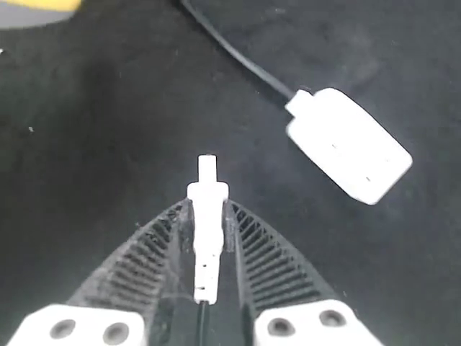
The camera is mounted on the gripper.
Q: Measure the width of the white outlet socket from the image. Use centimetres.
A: 3.3 cm
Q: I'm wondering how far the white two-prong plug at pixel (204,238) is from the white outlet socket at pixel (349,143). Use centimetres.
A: 7.9 cm
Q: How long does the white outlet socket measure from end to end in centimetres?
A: 6.2 cm
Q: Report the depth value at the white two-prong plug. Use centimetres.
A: 12.0 cm
